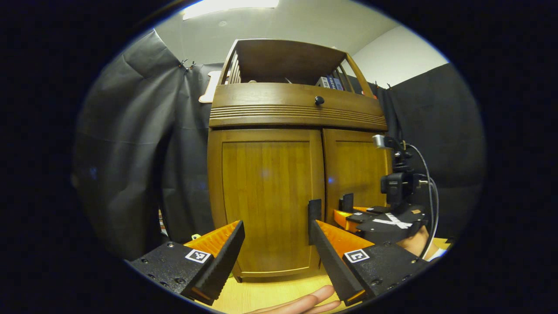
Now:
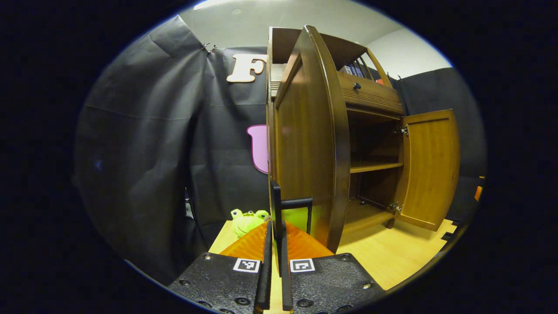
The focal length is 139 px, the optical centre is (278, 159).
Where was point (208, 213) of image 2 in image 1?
[181, 234]
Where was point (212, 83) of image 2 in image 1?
[186, 103]
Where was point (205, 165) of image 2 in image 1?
[176, 188]
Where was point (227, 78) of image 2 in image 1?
[199, 99]
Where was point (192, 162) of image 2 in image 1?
[163, 185]
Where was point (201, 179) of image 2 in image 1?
[172, 202]
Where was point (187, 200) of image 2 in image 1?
[161, 220]
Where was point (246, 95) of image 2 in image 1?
hidden
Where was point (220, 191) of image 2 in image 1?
[193, 214]
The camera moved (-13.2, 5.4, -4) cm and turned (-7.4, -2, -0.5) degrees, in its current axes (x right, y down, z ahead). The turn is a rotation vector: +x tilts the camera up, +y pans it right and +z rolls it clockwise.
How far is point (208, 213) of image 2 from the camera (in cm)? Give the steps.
Same point in image 1: (181, 234)
Lens distortion: too large to triangulate
Estimated depth ~ 61.3 cm
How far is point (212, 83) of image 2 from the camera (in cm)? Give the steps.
Same point in image 1: (186, 103)
Lens distortion: too large to triangulate
Estimated depth ~ 64.2 cm
